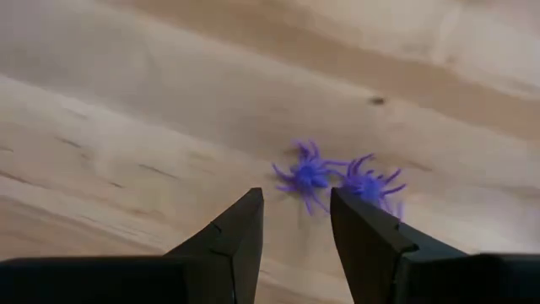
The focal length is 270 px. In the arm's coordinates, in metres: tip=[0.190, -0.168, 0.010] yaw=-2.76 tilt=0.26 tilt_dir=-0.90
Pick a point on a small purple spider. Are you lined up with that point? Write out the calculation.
Small purple spider: at (310, 171)
Where the gripper would land: (300, 184)
Offset right in the picture ≈ 0.005 m
Offset up in the picture ≈ 0.007 m
Picture right, in the arm's axes = (cos(yaw), sin(yaw)) = (cos(-2.76), sin(-2.76)) = (-0.928, -0.372)
Picture up, in the arm's axes = (-sin(yaw), cos(yaw)) = (0.372, -0.928)
Move = offset right × picture right + offset up × picture up = 0.005 × (-0.928, -0.372) + 0.007 × (0.372, -0.928) = (-0.002, -0.008) m
New position = tip + move = (0.190, -0.168) + (-0.002, -0.008) = (0.188, -0.176) m
Length of the move = √((-0.002)² + (-0.008)²) = 0.008 m
Lined up (within 0.02 m)? 0.008 < 0.02, so yes
